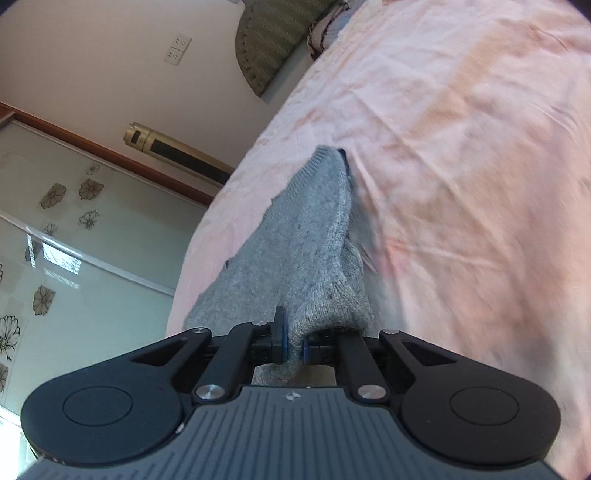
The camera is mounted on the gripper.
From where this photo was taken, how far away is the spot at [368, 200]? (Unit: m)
around 0.209 m
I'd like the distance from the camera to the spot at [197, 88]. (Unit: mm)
around 1178 mm
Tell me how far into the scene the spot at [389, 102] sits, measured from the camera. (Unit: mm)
around 225 mm
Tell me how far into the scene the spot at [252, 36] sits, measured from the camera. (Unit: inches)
around 39.5 in
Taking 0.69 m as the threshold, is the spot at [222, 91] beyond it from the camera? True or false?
true
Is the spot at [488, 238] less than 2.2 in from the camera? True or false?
false
